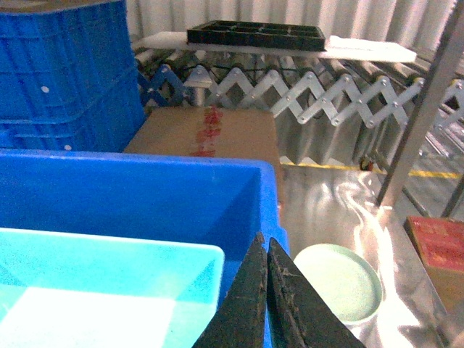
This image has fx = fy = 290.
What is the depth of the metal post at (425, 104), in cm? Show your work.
Real size ≈ 4.5 cm
Endpoints: (418, 101), (437, 109)
Size in pixels = sqrt((437 - 418)^2 + (109 - 101)^2) = 21 px
Depth = focal length * real size / size in pixels = 290 * 4.5 / 21 = 62.1 cm
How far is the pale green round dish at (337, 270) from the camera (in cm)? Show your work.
Real size ≈ 19.6 cm
Endpoints: (317, 244), (373, 316)
Size in pixels = sqrt((373 - 317)^2 + (316 - 244)^2) = 91 px
Depth = focal length * real size / size in pixels = 290 * 19.6 / 91 = 62.5 cm
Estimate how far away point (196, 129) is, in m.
0.84
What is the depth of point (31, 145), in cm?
51.5
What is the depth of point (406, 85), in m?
0.93
